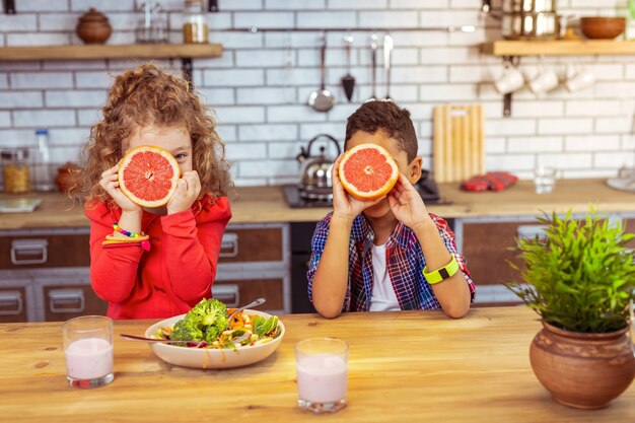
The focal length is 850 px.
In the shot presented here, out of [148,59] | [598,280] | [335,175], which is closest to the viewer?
[598,280]

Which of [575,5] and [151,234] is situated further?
[575,5]

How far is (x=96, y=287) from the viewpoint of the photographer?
93.9 inches

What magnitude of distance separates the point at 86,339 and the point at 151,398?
0.20 metres

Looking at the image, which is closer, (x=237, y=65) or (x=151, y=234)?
(x=151, y=234)

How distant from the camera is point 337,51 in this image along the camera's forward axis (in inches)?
176

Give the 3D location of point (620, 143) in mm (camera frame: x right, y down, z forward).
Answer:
(1674, -376, 4703)

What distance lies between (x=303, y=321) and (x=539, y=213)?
2041 mm

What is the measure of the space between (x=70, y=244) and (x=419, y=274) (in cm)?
192

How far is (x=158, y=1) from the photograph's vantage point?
14.3ft

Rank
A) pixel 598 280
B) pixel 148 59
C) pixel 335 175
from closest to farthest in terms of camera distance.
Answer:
pixel 598 280 → pixel 335 175 → pixel 148 59

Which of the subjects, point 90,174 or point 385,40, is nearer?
point 90,174

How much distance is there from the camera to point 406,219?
2.31 m

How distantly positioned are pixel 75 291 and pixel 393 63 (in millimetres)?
1992

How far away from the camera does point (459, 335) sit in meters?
2.07

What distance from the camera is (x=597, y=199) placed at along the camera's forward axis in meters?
4.04

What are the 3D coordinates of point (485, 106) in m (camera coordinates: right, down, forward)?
(0.91, -0.57, 4.60)

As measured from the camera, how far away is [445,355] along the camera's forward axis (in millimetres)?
1924

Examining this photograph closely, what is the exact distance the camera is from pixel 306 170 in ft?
13.3

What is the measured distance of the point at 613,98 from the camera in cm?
466

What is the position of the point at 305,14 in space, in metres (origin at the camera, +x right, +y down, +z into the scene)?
(-0.06, -1.02, 4.40)

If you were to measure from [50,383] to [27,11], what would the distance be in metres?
3.01

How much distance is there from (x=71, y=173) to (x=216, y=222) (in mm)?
1741
